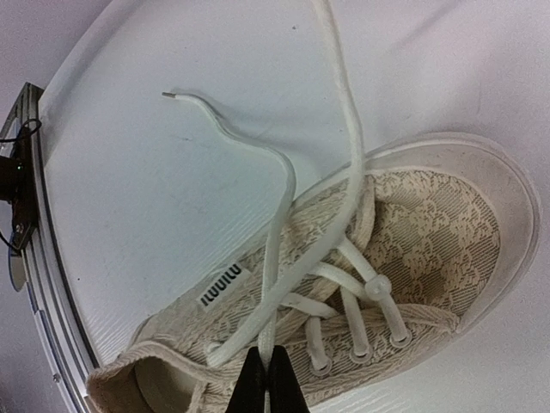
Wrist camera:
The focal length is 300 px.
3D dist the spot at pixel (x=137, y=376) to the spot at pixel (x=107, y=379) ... 3.3 centimetres.
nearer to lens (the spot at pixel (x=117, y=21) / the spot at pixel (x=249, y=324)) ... The spot at pixel (x=249, y=324).
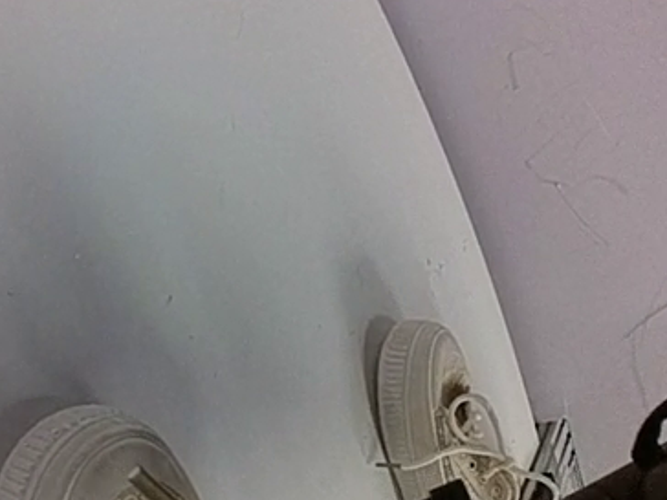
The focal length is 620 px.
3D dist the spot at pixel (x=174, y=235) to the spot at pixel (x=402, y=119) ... 38.3 centimetres.
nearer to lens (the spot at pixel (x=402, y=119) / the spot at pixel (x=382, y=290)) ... The spot at pixel (x=382, y=290).
